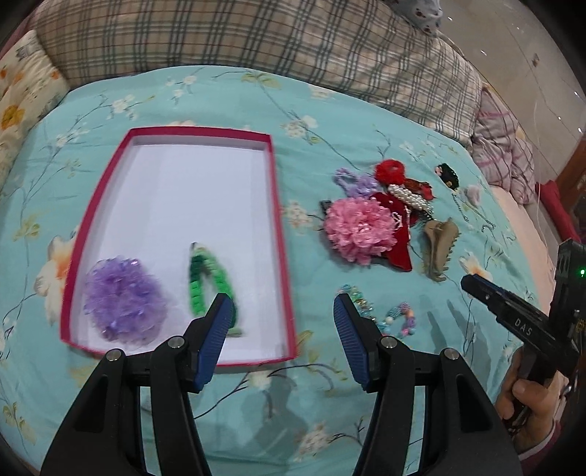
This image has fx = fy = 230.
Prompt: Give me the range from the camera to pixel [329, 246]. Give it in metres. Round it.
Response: approximately 0.27 metres

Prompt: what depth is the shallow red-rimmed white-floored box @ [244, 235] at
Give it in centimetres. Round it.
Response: approximately 24 centimetres

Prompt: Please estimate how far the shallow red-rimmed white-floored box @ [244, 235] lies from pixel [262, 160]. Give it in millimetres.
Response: approximately 127 millimetres

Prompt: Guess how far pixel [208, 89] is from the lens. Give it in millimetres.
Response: approximately 325 millimetres

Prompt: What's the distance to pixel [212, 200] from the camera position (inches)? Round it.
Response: approximately 10 inches

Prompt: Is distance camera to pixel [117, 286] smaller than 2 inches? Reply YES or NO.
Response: NO

